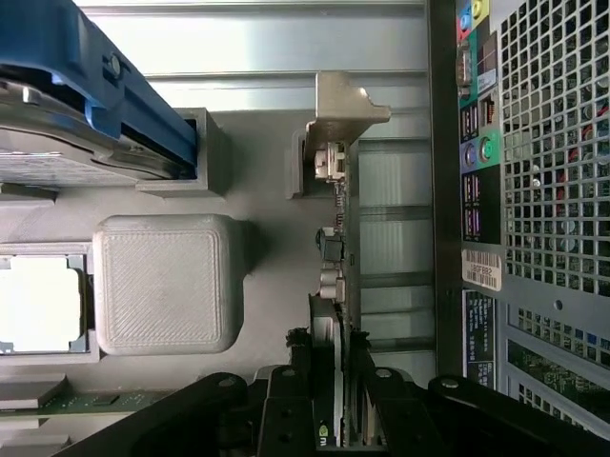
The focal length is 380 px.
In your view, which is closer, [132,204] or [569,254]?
[569,254]

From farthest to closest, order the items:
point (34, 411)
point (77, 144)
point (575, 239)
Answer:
point (34, 411) > point (575, 239) > point (77, 144)

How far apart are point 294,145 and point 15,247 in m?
0.159

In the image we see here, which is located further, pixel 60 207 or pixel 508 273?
pixel 60 207

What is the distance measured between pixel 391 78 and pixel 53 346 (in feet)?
0.781

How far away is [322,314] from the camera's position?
5.84 inches

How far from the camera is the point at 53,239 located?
207 mm

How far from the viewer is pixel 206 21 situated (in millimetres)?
215

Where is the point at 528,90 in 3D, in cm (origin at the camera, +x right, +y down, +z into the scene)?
(9.0, -5.7, 14.8)

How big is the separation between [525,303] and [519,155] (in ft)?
0.202

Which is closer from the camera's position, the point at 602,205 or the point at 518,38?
the point at 602,205

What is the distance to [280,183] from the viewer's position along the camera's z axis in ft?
0.704

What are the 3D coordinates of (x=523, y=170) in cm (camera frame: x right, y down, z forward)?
(9.0, -2.6, 15.3)

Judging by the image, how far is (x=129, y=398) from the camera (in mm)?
202

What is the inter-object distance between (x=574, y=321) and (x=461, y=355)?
0.299 feet

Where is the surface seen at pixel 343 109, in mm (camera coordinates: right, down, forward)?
(10, -32, 97)

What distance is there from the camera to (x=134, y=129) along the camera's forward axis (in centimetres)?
10.7

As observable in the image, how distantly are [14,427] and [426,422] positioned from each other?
0.210 m

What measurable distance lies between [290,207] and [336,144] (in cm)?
8.1

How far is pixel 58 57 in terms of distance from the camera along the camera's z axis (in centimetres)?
6.5

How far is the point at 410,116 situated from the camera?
22.0 cm

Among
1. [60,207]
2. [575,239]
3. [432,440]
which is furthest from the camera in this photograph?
[60,207]

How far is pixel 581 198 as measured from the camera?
0.123m
